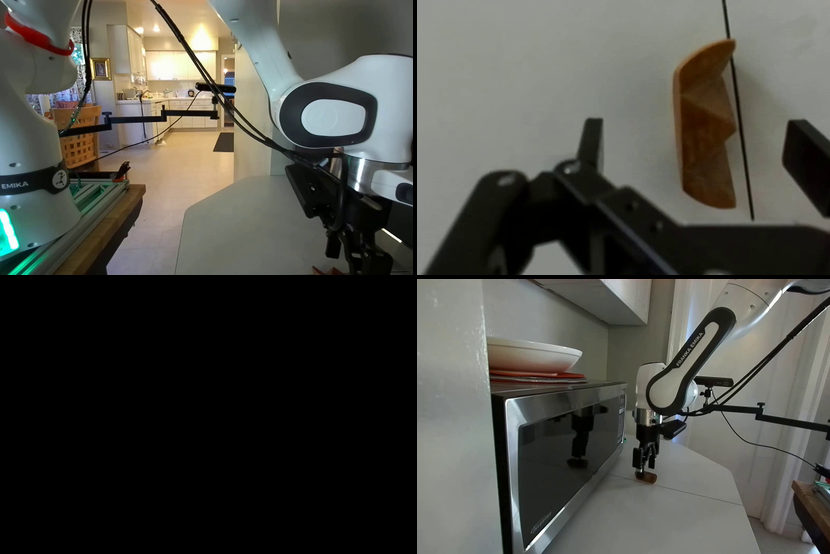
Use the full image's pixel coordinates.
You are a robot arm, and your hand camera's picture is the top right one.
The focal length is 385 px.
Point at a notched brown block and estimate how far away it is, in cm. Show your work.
Location: (704, 128)
Edge pixels: (703, 47), (705, 204)
Apparent span = √((705 − 703)² + (204 − 47)²) = 157 px
True span ≈ 6.8 cm
Depth = focal length × true span ÷ apparent span = 385 × 6.8 ÷ 157 = 16.7 cm
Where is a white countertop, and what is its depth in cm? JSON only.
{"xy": [445, 34], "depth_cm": 17.3}
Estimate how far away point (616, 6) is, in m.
0.17
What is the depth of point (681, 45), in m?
0.17
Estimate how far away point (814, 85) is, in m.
0.18
